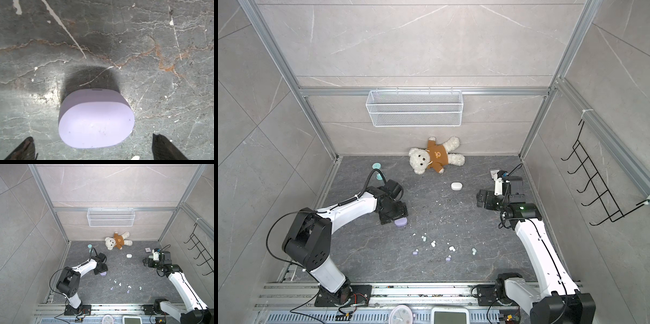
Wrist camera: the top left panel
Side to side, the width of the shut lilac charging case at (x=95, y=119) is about 59 millimeters.
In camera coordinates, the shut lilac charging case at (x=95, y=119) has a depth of 112 millimeters.
